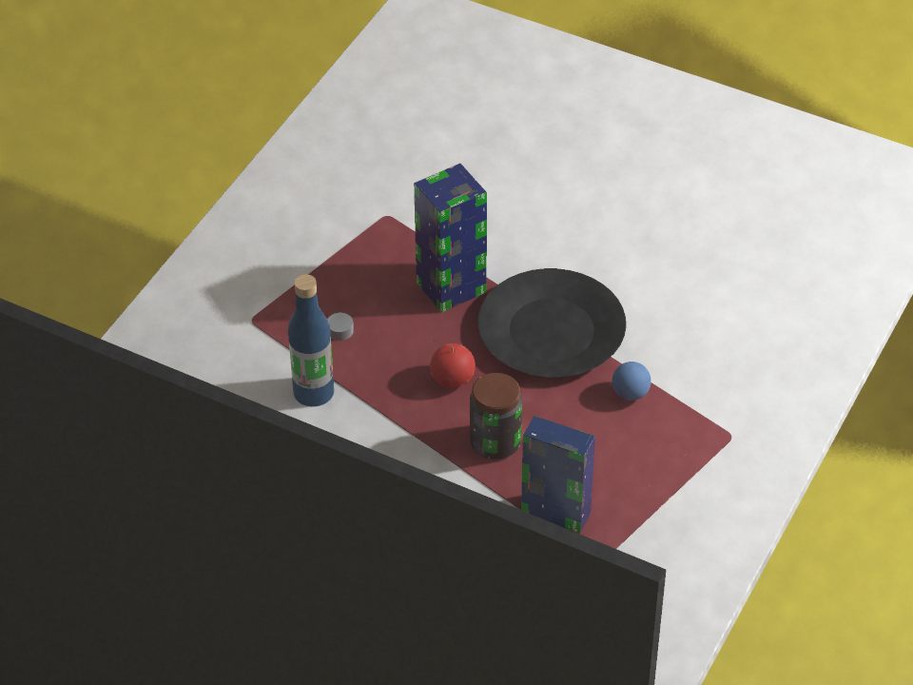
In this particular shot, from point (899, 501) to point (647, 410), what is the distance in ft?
3.272

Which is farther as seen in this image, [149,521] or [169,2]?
[169,2]

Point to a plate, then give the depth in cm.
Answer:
[552, 322], 348.7 cm

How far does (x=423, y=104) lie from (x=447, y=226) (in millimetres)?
501

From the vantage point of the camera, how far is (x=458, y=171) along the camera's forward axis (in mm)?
3407

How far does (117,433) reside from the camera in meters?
2.908

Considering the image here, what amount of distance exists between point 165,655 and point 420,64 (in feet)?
3.810

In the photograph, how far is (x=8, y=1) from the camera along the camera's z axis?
516.5 centimetres

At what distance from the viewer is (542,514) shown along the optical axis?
3.230m

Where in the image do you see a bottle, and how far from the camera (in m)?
[310, 346], 3.290 m

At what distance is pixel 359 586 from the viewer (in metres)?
2.878

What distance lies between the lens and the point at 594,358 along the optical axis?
134.82 inches

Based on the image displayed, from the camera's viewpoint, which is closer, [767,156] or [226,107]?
[767,156]

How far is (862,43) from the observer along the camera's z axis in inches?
199.01

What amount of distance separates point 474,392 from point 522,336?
9.62 inches

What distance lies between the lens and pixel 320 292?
11.605 ft

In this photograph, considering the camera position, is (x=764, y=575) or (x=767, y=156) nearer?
(x=767, y=156)

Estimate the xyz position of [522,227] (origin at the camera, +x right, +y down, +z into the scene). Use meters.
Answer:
(0.103, -0.179, 3.632)

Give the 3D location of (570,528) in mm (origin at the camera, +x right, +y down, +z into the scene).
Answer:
(158, 258, 3226)
